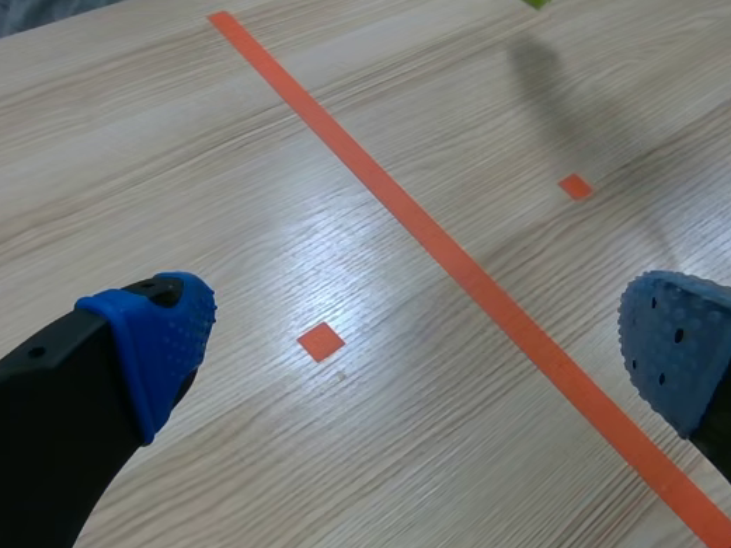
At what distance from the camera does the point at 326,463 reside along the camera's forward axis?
28.3 cm

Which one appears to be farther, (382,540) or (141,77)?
(141,77)

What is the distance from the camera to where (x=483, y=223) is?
0.37m

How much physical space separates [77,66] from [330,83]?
0.663ft

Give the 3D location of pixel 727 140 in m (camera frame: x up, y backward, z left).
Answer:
(0.104, -0.423, -0.283)

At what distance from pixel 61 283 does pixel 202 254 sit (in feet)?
0.28

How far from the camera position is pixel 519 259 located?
14.00 inches

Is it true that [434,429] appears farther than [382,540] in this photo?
Yes

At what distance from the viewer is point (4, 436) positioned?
67 millimetres

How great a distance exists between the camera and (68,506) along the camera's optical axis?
0.260 feet

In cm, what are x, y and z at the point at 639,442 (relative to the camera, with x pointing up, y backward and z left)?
(-9.1, -29.4, -14.8)

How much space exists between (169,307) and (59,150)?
0.36 metres

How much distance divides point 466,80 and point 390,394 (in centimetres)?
27.7

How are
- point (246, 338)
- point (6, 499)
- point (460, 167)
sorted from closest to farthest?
point (6, 499) < point (246, 338) < point (460, 167)

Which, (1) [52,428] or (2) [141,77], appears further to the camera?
(2) [141,77]

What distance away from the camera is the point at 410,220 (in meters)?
0.37

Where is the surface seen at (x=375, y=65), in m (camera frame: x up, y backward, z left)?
(0.173, -0.454, -0.008)

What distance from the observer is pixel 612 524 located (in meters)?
0.27

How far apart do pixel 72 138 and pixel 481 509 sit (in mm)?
368

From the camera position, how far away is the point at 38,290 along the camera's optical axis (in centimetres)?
33.1

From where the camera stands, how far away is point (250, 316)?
0.33 metres

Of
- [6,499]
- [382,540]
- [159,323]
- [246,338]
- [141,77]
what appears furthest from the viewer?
[141,77]

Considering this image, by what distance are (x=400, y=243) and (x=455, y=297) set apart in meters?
0.05
